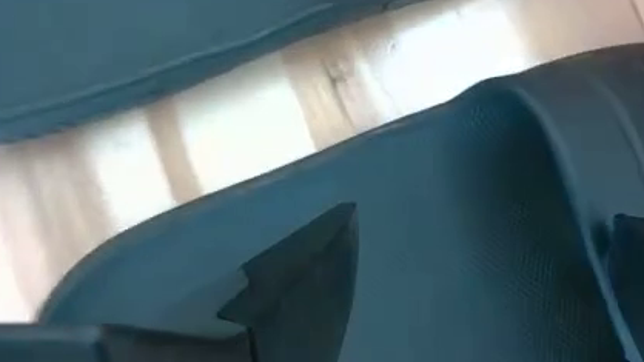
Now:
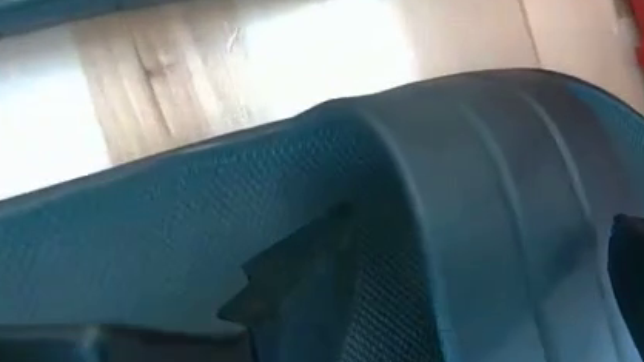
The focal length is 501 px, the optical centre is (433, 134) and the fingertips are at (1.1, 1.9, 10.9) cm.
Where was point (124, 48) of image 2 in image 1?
[314, 63]
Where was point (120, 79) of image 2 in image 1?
[315, 86]
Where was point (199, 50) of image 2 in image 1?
[367, 58]
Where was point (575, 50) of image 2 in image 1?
out of view
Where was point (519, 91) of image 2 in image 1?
[635, 59]
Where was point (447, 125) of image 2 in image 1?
[581, 93]
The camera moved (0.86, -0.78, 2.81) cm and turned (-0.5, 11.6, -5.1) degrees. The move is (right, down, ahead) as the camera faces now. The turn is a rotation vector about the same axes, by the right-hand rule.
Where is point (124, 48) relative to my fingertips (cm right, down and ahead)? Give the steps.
In image 1: (314, 63)
Lens distortion: small
With the camera's turn undone = (314, 63) rotated by (0.5, -11.6, 5.1) degrees = (207, 37)
Parallax in x = 207 − 124 = 83 px
Pixels from centre = 207 − 433 = -226 px
Depth = (focal length × move right − pixels from centre × move ahead) / parallax = (501 × 0.86 − (-226) × 2.81) / 83 = (430.86 − (-635.06)) / 83 = 1065.92 / 83 = 12.8 cm
Right of the camera = (x − centre x) × depth / focal length = (124 − 433) × 12.8 / 501 = -7.9 cm
Down from the camera = (y − centre y) × depth / focal length = (48 − 134) × 12.8 / 501 = -2.2 cm
Offset = (right, down, depth) − fingertips = (-7.9, -2.2, 12.8) − (1.1, 1.9, 10.9) = (-9.0, -4.1, 1.9) cm
If I closed now, would that point be between the fingertips? no
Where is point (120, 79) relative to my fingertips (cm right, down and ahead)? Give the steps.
In image 1: (315, 86)
Lens distortion: small
With the camera's turn undone = (315, 86) rotated by (0.5, -11.6, 5.1) degrees = (206, 62)
Parallax in x = 206 − 120 = 86 px
Pixels from centre = 206 − 433 = -227 px
Depth = (focal length × move right − pixels from centre × move ahead) / parallax = (501 × 0.86 − (-227) × 2.81) / 86 = (430.86 − (-637.87)) / 86 = 1068.73 / 86 = 12.4 cm
Right of the camera = (x − centre x) × depth / focal length = (120 − 433) × 12.4 / 501 = -7.7 cm
Down from the camera = (y − centre y) × depth / focal length = (79 − 134) × 12.4 / 501 = -1.4 cm
Offset = (right, down, depth) − fingertips = (-7.7, -1.4, 12.4) − (1.1, 1.9, 10.9) = (-8.8, -3.3, 1.5) cm
If I closed now, would that point be between the fingertips? no
